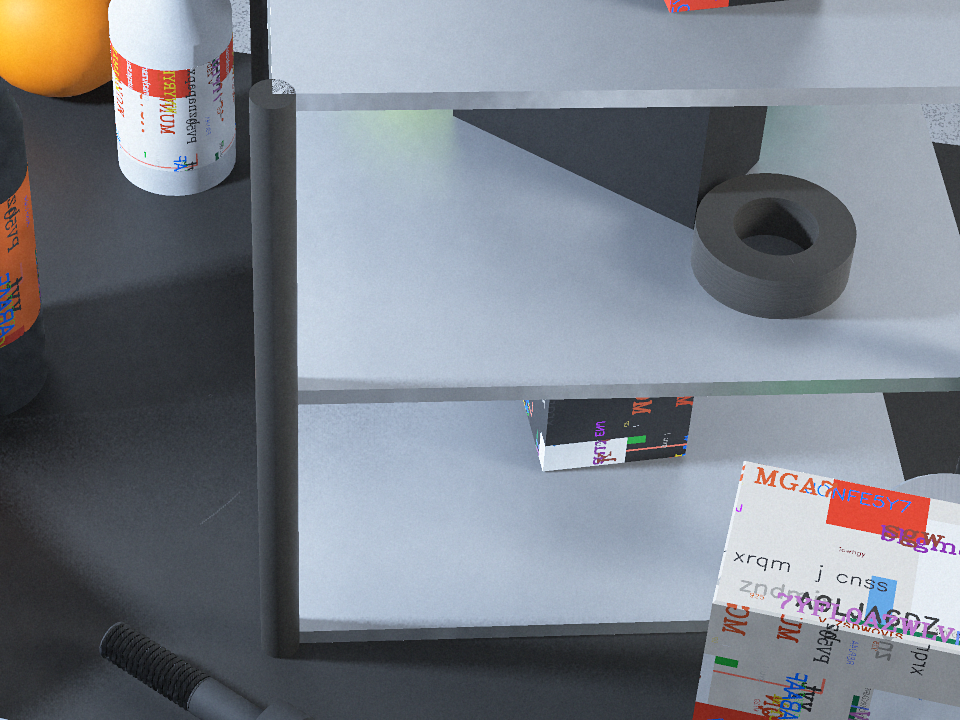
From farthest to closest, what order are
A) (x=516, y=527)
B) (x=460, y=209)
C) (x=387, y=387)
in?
(x=516, y=527)
(x=460, y=209)
(x=387, y=387)

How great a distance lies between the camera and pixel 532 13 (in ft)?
2.83

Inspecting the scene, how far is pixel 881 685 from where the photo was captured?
2.561 feet

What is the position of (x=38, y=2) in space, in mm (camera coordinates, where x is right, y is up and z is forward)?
(-203, 164, 1198)

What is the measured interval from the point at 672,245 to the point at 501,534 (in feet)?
0.49

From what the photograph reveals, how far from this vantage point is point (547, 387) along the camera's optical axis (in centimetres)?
93.1

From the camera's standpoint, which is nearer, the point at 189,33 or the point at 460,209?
the point at 460,209

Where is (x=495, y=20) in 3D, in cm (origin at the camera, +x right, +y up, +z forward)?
(0.5, 11.2, 85.8)

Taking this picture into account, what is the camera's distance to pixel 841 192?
101.1cm

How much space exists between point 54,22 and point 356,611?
0.34 metres

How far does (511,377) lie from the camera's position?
932mm

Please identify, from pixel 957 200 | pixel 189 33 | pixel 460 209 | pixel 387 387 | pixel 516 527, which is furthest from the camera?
pixel 957 200

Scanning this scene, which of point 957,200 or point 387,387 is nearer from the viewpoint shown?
point 387,387

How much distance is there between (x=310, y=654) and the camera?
1021 millimetres

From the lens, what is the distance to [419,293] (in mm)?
961

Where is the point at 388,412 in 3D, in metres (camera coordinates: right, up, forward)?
(-0.039, -0.022, 1.104)

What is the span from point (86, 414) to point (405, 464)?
5.48 inches

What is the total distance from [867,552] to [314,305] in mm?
255

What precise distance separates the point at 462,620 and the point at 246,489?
0.378ft

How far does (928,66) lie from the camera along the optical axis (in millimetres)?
851

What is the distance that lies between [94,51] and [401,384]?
35.5 cm

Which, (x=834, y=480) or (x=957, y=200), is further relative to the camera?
(x=957, y=200)

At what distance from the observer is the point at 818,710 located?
796 mm
